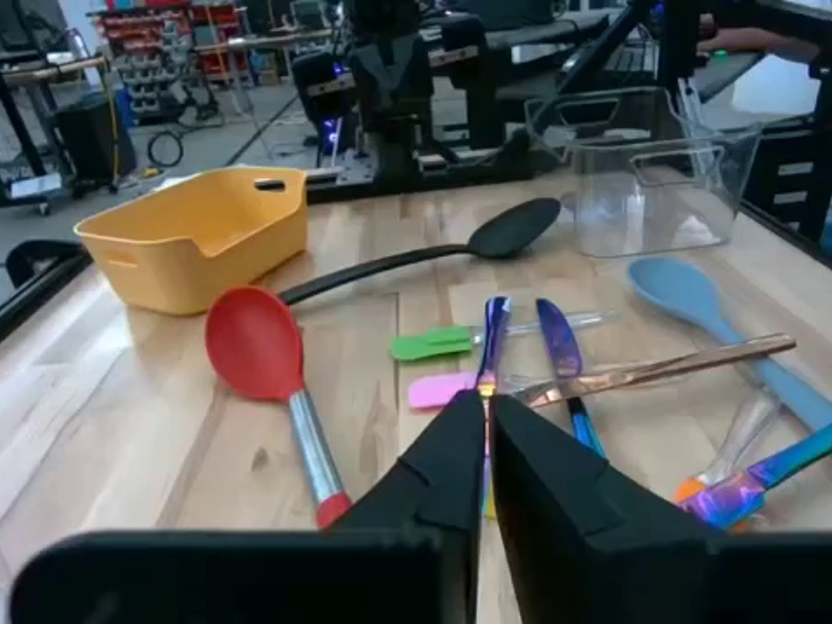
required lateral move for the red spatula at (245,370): left
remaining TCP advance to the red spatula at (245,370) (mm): 221
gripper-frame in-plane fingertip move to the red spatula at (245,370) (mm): 128 left, then 95 down
